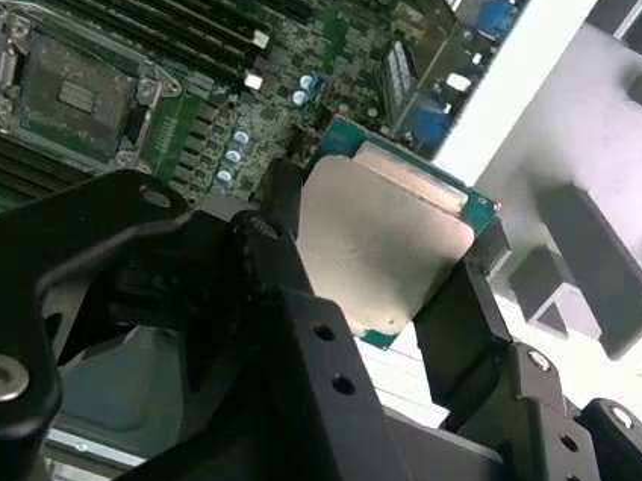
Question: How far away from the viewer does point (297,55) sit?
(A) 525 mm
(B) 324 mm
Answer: B

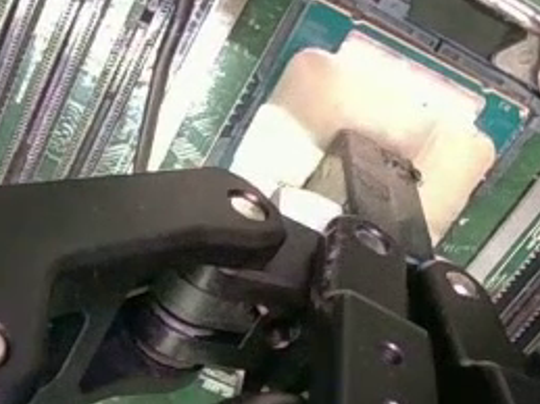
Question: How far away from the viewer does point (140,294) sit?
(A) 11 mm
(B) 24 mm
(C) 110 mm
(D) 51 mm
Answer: C

